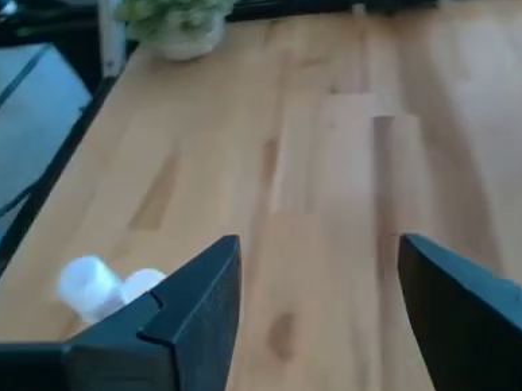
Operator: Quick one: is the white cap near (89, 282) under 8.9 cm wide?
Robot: yes
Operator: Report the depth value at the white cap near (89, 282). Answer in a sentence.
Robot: The white cap near (89, 282) appears at a camera distance of 27.5 cm.
